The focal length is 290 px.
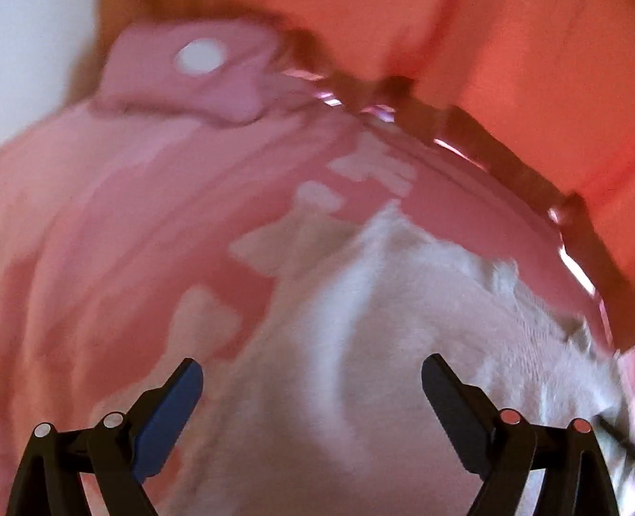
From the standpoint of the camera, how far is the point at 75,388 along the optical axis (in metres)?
0.108

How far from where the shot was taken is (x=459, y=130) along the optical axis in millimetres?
338

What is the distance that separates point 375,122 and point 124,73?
314 mm

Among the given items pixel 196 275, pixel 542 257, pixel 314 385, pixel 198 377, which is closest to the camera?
pixel 198 377

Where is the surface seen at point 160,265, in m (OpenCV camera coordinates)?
(-0.101, 0.003, 0.169)

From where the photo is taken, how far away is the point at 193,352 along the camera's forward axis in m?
0.145

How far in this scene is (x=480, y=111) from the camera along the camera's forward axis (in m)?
0.294

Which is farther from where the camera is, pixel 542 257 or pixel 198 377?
pixel 542 257

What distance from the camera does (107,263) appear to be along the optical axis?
158 millimetres

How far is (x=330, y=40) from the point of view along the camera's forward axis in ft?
0.860

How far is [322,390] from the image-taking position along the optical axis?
0.134m

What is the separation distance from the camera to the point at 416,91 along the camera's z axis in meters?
0.302

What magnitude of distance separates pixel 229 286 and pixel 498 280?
22.5 centimetres

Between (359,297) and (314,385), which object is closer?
(314,385)

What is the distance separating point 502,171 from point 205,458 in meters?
0.460

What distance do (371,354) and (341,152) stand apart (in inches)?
8.57

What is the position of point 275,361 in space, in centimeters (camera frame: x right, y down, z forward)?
(-2.0, 4.9, 13.3)

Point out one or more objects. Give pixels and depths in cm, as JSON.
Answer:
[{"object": "pink pillow", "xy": [197, 78], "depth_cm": 24.5}, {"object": "pink bedspread", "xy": [74, 276], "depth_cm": 14.5}, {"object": "white knitted sweater", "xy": [358, 417], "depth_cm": 13.0}]
